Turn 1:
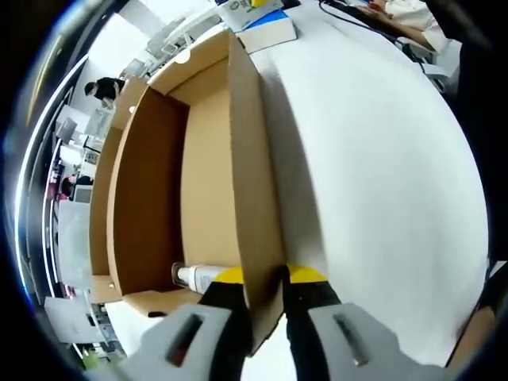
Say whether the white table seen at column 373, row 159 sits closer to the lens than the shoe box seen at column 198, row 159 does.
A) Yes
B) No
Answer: A
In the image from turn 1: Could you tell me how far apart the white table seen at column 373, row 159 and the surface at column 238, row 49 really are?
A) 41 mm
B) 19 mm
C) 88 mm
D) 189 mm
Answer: D
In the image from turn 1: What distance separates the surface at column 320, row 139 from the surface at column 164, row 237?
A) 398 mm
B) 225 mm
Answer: B
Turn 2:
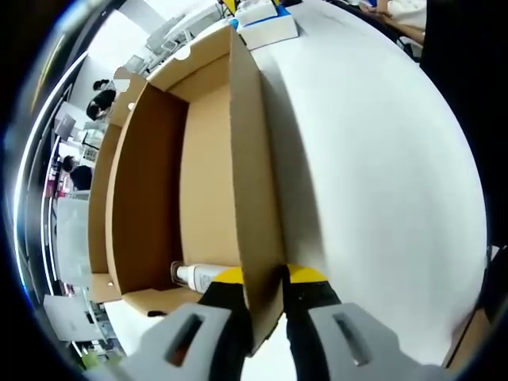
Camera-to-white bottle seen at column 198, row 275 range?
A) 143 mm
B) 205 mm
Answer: A
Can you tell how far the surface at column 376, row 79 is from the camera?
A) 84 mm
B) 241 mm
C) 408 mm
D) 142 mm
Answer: D
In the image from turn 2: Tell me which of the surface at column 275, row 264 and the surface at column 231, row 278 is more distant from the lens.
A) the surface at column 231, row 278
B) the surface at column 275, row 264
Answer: B
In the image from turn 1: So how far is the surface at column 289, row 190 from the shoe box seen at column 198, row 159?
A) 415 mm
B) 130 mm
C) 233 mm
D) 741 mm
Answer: B
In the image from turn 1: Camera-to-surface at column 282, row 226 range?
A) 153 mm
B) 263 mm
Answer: A
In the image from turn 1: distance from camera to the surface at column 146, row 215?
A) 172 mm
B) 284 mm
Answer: A
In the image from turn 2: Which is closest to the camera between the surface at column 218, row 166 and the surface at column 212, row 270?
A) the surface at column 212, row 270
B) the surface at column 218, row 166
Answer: A
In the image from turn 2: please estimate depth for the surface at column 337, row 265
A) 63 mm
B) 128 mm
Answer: B
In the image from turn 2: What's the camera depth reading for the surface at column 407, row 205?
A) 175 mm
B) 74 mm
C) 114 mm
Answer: C
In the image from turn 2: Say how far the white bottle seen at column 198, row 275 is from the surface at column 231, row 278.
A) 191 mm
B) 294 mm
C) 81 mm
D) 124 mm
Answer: C
